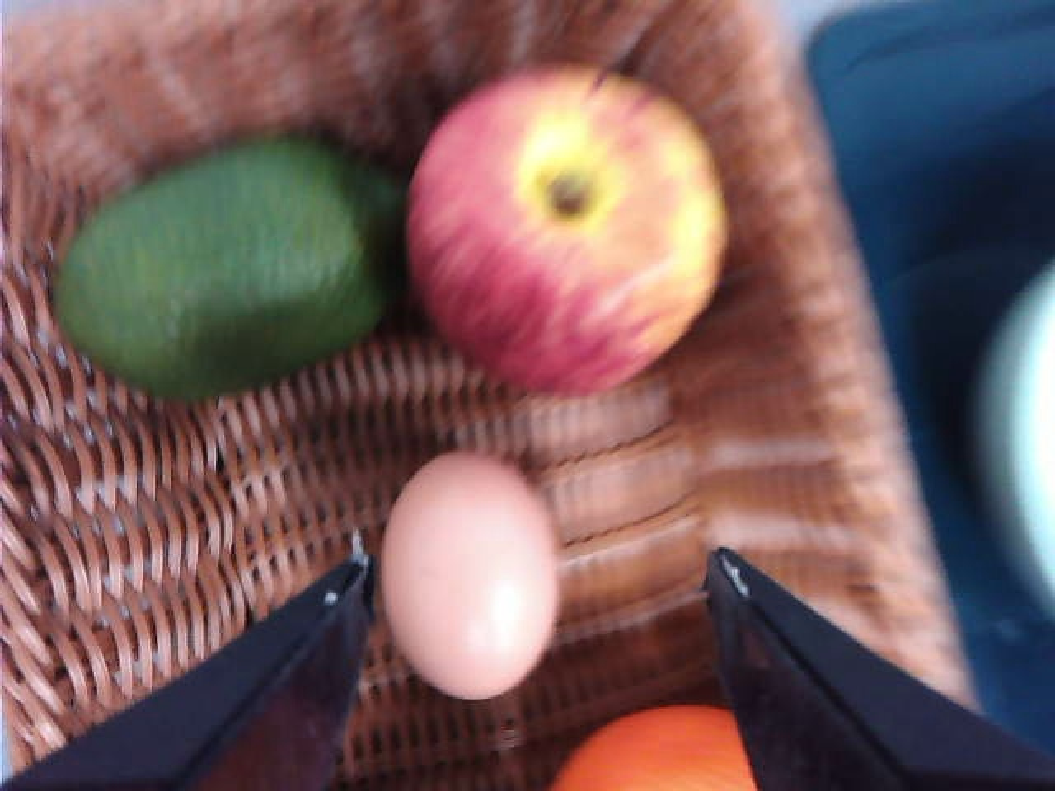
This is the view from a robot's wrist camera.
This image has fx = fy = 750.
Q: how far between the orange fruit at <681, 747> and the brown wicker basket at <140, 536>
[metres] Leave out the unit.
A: 0.138
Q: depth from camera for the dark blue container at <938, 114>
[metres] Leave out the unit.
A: 0.231
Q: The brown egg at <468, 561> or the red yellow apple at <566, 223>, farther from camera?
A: brown egg
